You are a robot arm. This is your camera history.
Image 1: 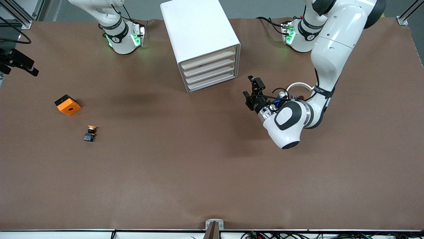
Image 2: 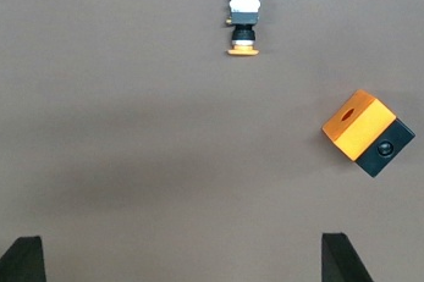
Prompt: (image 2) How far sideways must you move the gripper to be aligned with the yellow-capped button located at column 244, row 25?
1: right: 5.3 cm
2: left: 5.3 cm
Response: 1: right: 5.3 cm

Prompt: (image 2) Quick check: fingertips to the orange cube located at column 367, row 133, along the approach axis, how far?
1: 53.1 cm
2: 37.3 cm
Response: 2: 37.3 cm

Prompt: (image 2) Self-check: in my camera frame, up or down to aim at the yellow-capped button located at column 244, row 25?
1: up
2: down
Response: 1: up

